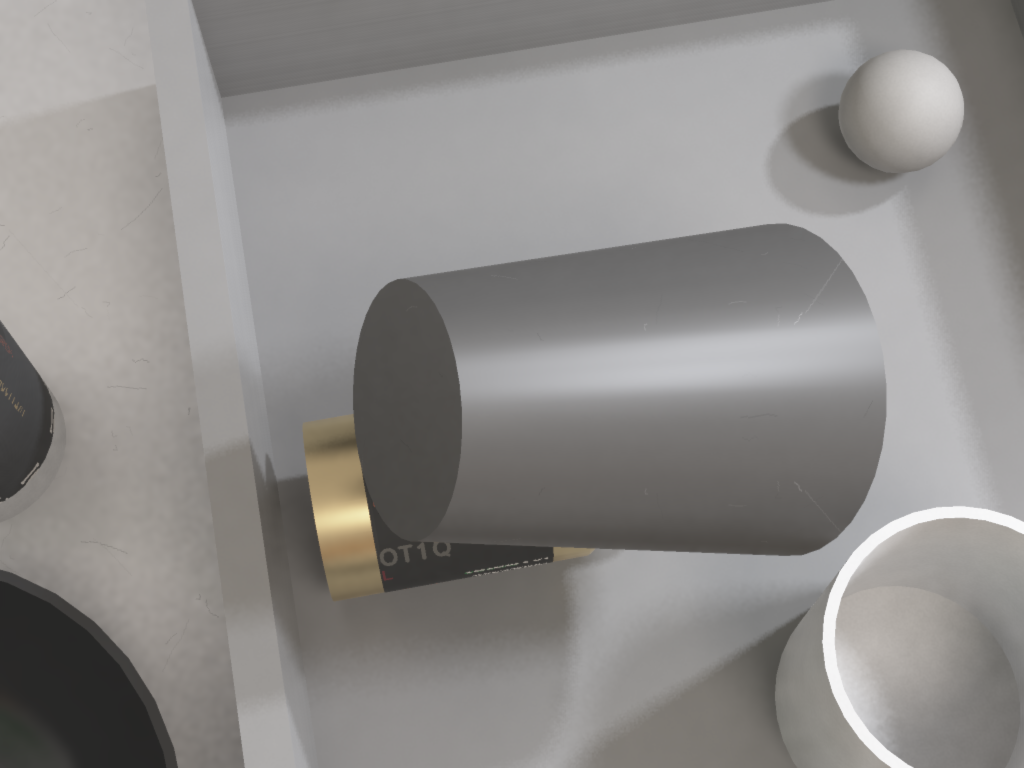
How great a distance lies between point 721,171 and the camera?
0.563 meters

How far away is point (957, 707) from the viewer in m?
0.497

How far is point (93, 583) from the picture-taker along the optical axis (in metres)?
0.515

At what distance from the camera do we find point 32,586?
0.466 m

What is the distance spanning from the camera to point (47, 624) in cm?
47.3

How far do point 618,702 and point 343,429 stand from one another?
11.6 cm

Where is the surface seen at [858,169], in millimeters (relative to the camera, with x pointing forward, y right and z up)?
(563, 116, 72)

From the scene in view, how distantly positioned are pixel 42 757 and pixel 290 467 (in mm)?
113

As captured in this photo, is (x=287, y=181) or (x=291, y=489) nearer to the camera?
(x=291, y=489)

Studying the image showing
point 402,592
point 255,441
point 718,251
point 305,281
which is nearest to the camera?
point 718,251

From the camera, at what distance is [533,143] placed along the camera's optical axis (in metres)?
0.566

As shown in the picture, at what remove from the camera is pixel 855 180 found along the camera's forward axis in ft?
1.844

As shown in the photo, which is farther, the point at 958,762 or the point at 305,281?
the point at 305,281

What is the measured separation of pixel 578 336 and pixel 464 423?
0.035 metres

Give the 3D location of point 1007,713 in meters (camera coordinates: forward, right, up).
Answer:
(0.496, 0.146, -0.097)

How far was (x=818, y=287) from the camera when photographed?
41.3cm

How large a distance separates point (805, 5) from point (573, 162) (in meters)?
0.102
